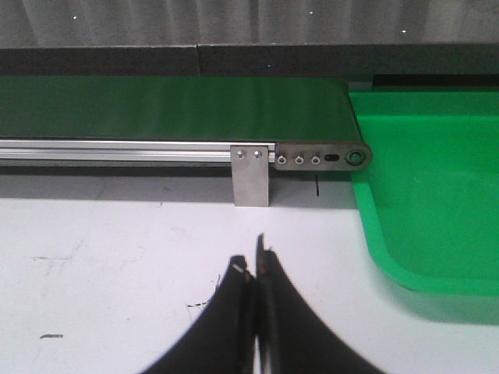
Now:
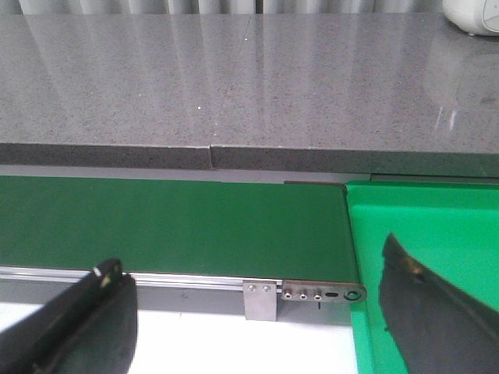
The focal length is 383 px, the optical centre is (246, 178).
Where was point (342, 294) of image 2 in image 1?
[344, 156]
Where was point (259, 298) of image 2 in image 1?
[249, 169]
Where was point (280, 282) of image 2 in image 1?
[272, 146]
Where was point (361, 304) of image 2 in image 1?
[366, 173]
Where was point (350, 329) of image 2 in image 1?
[354, 210]
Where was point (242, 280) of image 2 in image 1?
[230, 145]
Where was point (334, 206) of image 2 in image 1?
[333, 90]
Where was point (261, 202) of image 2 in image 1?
[252, 89]
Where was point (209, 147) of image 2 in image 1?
[196, 46]
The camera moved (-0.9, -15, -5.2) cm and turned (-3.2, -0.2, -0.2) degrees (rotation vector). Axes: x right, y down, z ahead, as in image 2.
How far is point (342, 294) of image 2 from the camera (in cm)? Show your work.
Same point in image 1: (344, 156)
Lens distortion: small
Without the rotation = (344, 156) rotated by (3.2, 0.2, 0.2) degrees = (346, 135)
Disparity in y = 135 − 294 = -159 px
Pixels from centre = 135 − 178 = -43 px
Depth = (focal length × move down − pixels from centre × move ahead) / disparity = (383 × (-15) − (-43) × (-5.2)) / (-159) = (-5745 − 223.6) / (-159) = -5968.6 / (-159) = 37.5 cm
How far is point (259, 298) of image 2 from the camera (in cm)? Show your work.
Same point in image 1: (249, 169)
Lens distortion: small
Without the rotation = (249, 169) rotated by (3.2, 0.2, 0.2) degrees = (250, 148)
Disparity in y = 148 − 298 = -150 px
Pixels from centre = 148 − 178 = -30 px
Depth = (focal length × move down − pixels from centre × move ahead) / disparity = (383 × (-15) − (-30) × (-5.2)) / (-150) = (-5745 − 156) / (-150) = -5901 / (-150) = 39.3 cm
